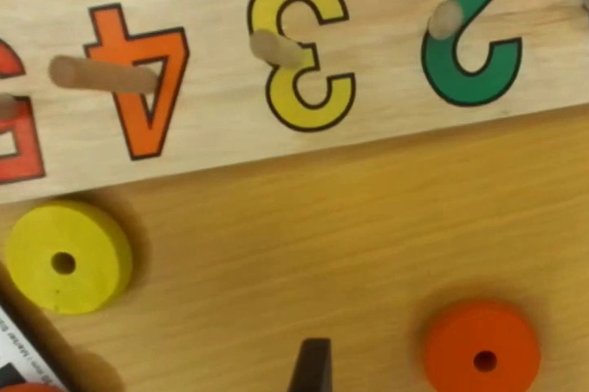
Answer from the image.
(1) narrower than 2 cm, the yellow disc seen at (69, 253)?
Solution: Nope
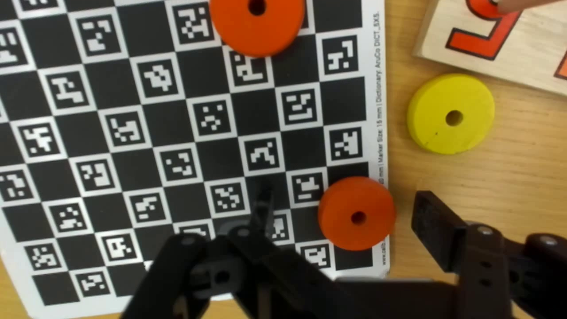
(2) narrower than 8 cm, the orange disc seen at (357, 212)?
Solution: Yep
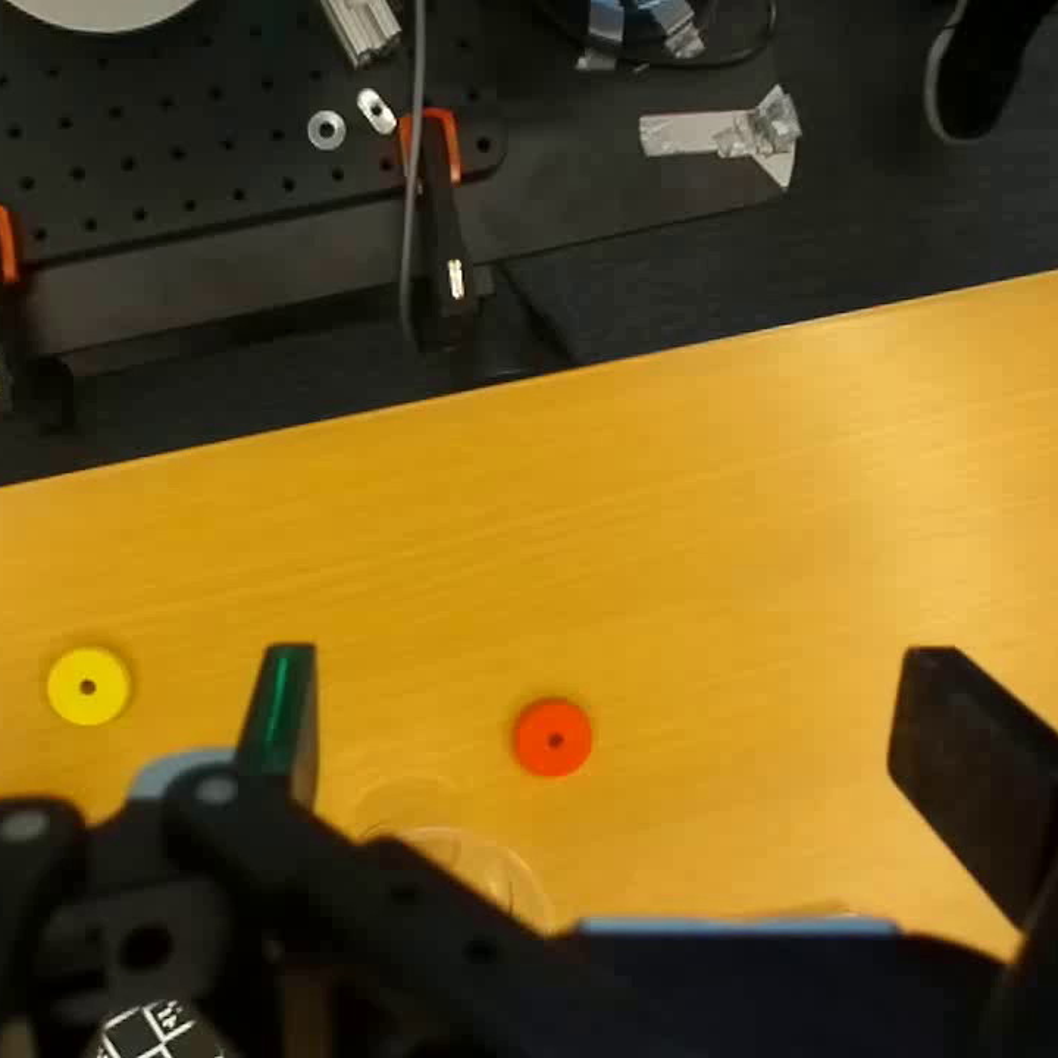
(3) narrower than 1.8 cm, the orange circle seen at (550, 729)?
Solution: Nope
